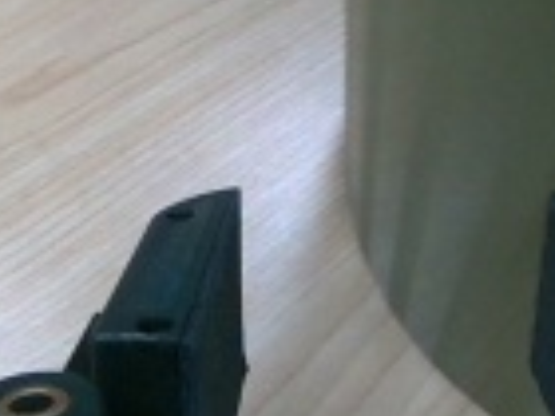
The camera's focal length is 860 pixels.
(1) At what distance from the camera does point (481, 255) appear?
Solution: 0.149 m
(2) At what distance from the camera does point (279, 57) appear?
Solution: 0.236 m
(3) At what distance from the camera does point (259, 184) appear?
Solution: 0.214 m
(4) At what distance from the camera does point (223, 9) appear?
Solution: 0.245 m
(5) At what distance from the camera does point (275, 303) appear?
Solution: 0.197 m
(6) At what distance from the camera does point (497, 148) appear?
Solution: 0.129 m
